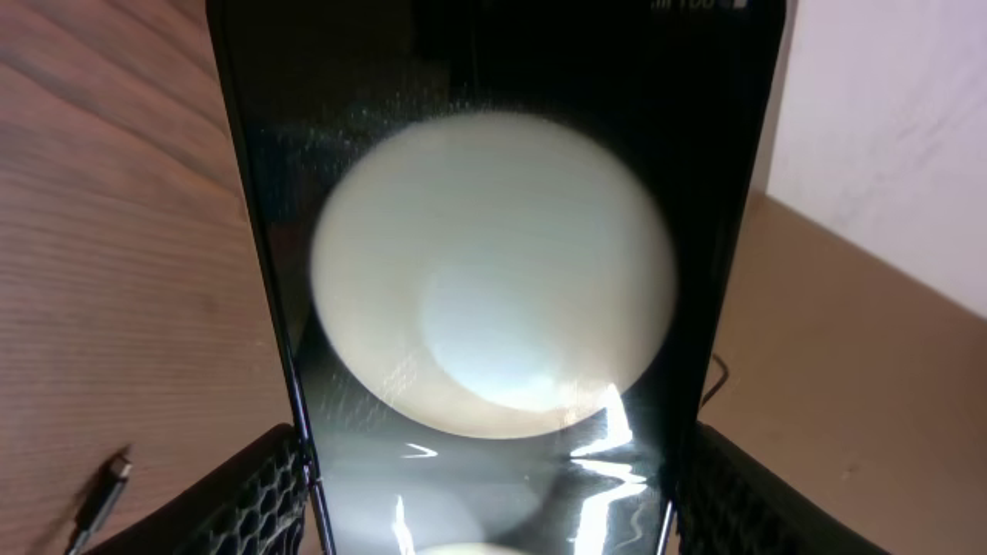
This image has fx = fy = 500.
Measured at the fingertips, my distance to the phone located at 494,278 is 3.9 centimeters.
